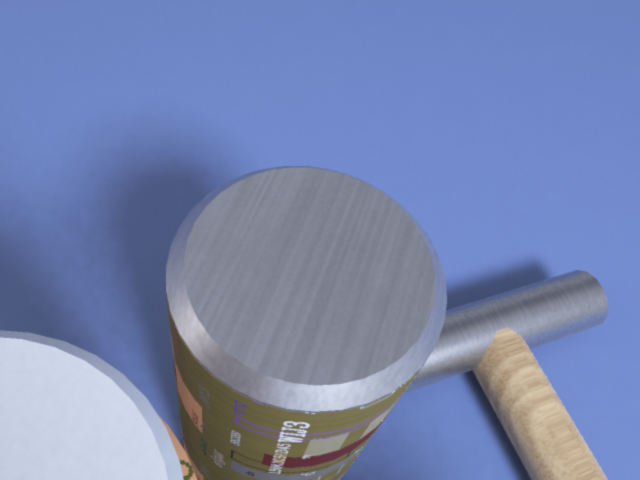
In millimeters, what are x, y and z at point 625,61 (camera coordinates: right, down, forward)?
(204, -119, 414)

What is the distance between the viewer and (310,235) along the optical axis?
5.76 inches

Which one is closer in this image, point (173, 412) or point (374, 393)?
point (374, 393)

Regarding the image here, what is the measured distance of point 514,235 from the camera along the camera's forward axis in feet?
1.03

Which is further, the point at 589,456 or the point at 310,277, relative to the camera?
the point at 589,456

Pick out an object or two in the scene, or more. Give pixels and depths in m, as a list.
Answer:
- hammer [515,373]: 0.243 m

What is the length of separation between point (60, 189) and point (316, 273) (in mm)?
194

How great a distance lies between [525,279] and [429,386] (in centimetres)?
7.9

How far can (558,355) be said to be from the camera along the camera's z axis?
0.917ft

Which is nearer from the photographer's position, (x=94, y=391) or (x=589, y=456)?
(x=94, y=391)

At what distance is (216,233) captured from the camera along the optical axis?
14.3 centimetres

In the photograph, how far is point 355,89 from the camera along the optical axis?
1.177ft

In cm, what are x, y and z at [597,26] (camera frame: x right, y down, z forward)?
(19.4, -14.9, 43.3)

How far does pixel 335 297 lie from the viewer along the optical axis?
138 millimetres

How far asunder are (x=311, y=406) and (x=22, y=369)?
58 mm

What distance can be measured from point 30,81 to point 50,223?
94mm

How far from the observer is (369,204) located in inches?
6.07

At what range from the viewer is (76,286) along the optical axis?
0.26m
